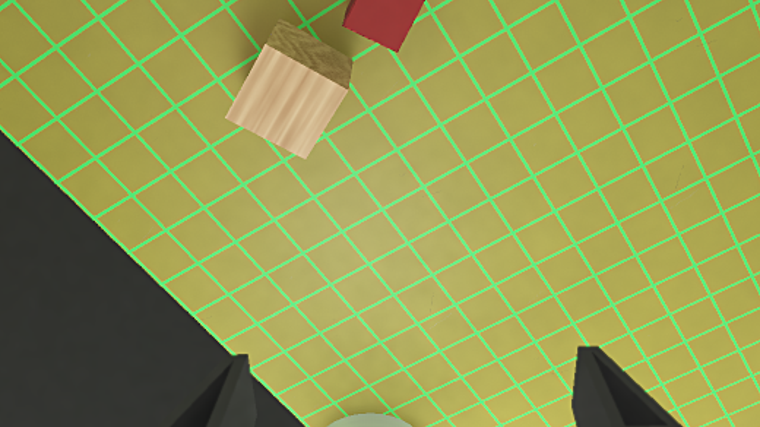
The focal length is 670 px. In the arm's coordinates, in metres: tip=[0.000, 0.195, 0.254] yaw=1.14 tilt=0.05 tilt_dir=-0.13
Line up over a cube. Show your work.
Cube: at (383, 6)
Going straight down, the gripper lands at: (400, 11)
Offset right in the image ~ -0.008 m
Offset up in the image ~ 0.003 m
Image right, in the arm's axes = (cos(yaw), sin(yaw)) = (cos(1.14), sin(1.14)) = (0.418, 0.909)
Image up, in the arm's axes = (-sin(yaw), cos(yaw)) = (-0.909, 0.418)
Move = offset right * image right + offset up * image up = -0.008 * (0.418, 0.909) + 0.003 * (-0.909, 0.418) = (-0.006, -0.006) m
New position = tip + move = (0.000, 0.195) + (-0.006, -0.006) = (-0.006, 0.189) m
Distance to move = sqrt((-0.006)**2 + (-0.006)**2) = 0.008 m
Already lined up (within 0.02 m)? 0.008 < 0.02, so yes
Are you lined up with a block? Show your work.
Block: at (293, 89)
Going straight down, the gripper lands at: (400, 11)
Offset right in the image ~ -0.055 m
Offset up in the image ~ -0.035 m
Image right, in the arm's axes = (cos(yaw), sin(yaw)) = (cos(1.14), sin(1.14)) = (0.418, 0.909)
Image up, in the arm's axes = (-sin(yaw), cos(yaw)) = (-0.909, 0.418)
Move = offset right * image right + offset up * image up = -0.055 * (0.418, 0.909) + (-0.035) * (-0.909, 0.418) = (0.009, -0.065) m
New position = tip + move = (0.000, 0.195) + (0.009, -0.065) = (0.009, 0.130) m
Distance to move = sqrt(0.009**2 + (-0.065)**2) = 0.066 m
Lined up (within 0.02 m)? 0.066 >= 0.02, so no
